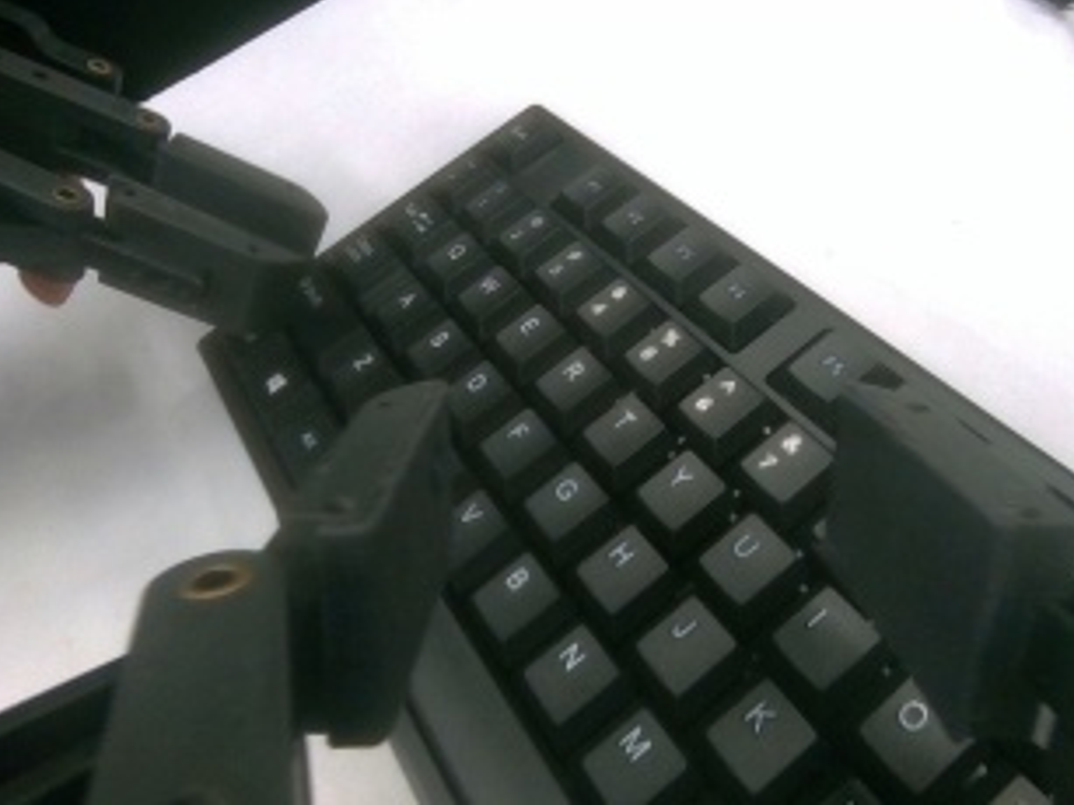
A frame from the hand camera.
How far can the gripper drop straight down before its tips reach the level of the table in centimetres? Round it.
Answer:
6 cm
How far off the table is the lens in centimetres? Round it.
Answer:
16 cm
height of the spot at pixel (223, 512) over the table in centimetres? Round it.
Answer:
0 cm
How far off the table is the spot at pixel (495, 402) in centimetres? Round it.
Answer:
2 cm
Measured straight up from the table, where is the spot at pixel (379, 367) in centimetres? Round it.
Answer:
2 cm
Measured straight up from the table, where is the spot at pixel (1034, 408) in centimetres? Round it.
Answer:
0 cm
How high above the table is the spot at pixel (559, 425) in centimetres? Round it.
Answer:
2 cm
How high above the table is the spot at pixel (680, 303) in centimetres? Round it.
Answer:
2 cm
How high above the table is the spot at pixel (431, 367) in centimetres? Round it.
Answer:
2 cm
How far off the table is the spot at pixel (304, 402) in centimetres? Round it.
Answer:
2 cm
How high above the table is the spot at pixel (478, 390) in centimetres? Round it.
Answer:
2 cm
